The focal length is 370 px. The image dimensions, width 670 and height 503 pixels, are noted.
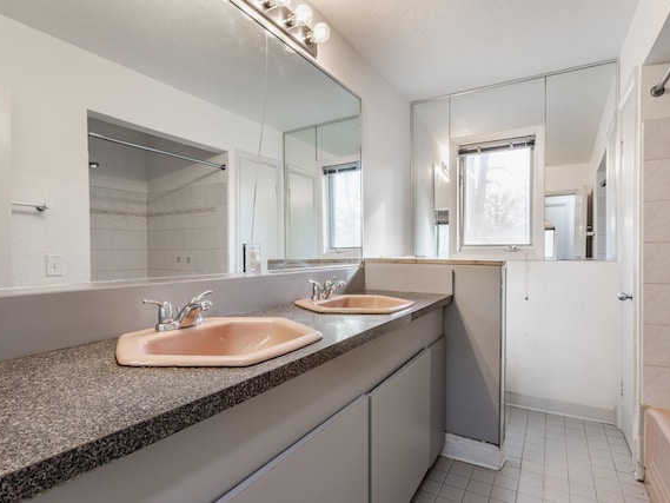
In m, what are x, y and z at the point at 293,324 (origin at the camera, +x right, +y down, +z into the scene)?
(-0.13, 0.23, 1.18)

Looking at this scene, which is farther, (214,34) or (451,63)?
(451,63)

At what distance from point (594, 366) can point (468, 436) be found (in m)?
1.10

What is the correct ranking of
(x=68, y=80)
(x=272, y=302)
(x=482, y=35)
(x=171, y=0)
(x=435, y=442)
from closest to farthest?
(x=68, y=80) < (x=171, y=0) < (x=272, y=302) < (x=435, y=442) < (x=482, y=35)

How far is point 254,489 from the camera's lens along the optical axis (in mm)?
753

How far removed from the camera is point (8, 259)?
86cm

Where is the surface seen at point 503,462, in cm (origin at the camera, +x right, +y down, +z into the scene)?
(89, 111, 201)

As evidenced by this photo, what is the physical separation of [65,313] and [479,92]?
2986mm

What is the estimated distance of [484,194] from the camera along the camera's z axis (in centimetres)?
290

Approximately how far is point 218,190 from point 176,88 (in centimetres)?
37

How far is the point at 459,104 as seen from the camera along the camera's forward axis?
2959 mm

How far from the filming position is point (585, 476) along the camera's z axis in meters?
1.91

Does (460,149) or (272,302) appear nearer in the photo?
(272,302)

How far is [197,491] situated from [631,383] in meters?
2.31

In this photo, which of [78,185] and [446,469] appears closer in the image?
[78,185]

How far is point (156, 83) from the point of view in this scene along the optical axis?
3.96 ft

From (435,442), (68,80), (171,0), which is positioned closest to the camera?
(68,80)

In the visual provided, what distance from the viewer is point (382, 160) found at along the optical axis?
2.69 m

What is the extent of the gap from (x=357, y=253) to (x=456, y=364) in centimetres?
86

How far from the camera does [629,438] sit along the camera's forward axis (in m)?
2.14

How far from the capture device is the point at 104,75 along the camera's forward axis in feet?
3.41

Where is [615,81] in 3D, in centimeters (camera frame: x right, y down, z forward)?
(180, -109, 246)

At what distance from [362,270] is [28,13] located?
1841mm
